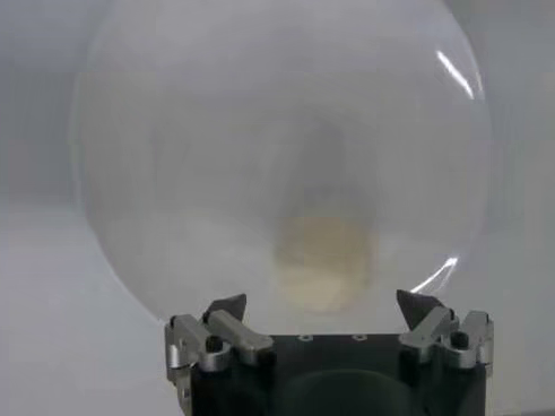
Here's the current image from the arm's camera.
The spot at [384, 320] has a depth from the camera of 31 cm.
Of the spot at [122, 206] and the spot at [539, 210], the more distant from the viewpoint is the spot at [539, 210].
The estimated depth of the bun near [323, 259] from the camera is 30 cm.
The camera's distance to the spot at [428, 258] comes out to 31 cm.
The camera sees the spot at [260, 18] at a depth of 27 cm.
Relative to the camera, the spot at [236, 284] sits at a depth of 29 cm.
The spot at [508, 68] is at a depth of 31 cm.
